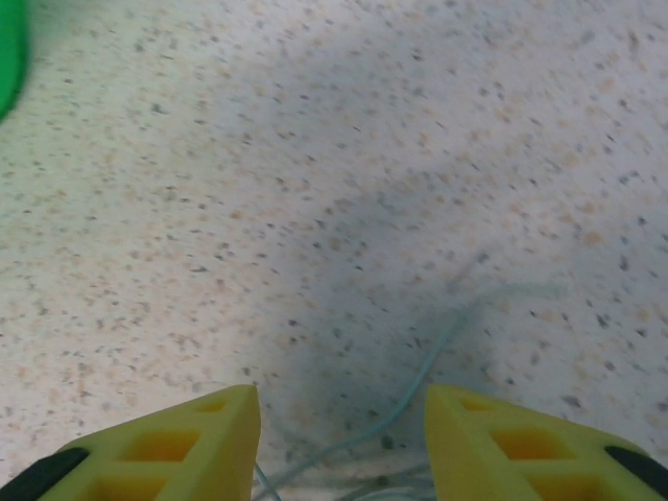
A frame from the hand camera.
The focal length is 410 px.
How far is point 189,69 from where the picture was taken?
As far as I can tell, point 189,69 is 16 centimetres from the camera.
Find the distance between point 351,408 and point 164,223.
As the crow flies, point 351,408 to point 164,223 is 9 centimetres.
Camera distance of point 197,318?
The photo places point 197,318 at a depth of 13 centimetres.
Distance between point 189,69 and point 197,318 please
The actual distance between point 189,69 and point 197,318 is close to 10 centimetres.
